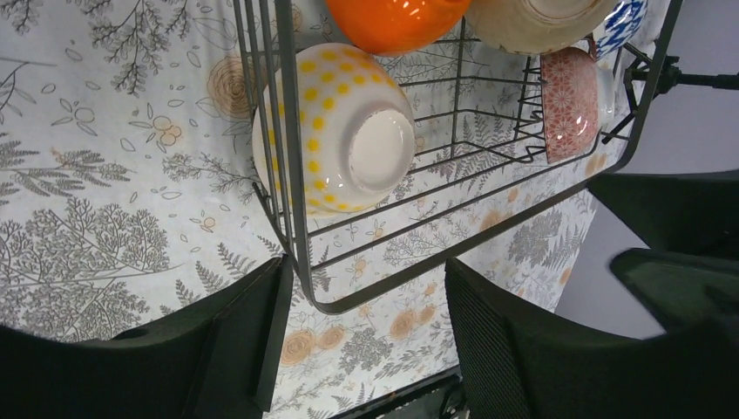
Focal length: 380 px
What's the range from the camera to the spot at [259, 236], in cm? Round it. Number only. 29
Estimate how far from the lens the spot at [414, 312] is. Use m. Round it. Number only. 0.46
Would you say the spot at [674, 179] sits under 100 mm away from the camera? no
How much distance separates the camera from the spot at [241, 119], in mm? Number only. 248
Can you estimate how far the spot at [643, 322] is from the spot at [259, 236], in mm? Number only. 801
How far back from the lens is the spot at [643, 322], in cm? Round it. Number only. 74
